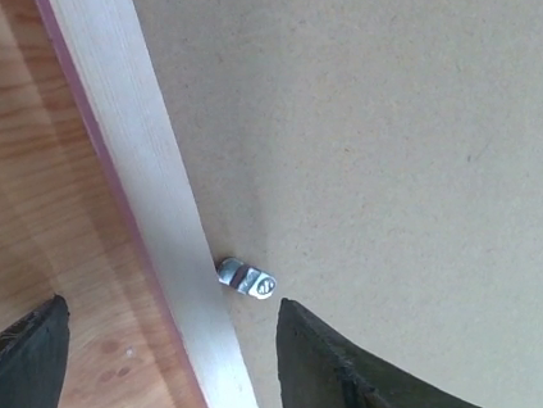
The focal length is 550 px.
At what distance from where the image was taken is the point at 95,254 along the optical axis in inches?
5.61

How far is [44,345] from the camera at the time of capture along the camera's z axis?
10.9cm

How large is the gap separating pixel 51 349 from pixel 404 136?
0.121 m

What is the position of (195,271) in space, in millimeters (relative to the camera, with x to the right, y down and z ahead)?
(-20, 18, 144)

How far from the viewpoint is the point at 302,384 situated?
117mm

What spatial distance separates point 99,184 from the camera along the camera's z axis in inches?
5.34

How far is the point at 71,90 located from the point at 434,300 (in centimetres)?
15.9

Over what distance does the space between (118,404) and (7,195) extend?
80 millimetres

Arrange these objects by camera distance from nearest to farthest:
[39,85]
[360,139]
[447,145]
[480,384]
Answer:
1. [39,85]
2. [360,139]
3. [447,145]
4. [480,384]

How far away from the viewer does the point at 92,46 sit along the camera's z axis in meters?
0.111

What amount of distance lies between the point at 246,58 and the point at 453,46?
7.0 cm

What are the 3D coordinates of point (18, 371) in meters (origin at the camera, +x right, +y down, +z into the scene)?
(-0.045, 0.030, 0.091)

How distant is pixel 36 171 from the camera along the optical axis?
0.126 meters

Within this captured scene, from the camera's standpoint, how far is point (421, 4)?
0.542 ft

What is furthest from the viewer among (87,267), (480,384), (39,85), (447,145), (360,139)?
(480,384)

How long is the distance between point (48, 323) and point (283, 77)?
8.6 cm

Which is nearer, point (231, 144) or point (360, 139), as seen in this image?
point (231, 144)

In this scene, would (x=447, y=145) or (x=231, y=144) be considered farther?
(x=447, y=145)

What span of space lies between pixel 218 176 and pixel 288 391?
2.29 inches

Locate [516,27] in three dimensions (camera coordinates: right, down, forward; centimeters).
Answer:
(7.3, -5.3, 18.8)

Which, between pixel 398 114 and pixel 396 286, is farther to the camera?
pixel 396 286

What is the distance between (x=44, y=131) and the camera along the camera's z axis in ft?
0.405

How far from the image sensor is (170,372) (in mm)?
173
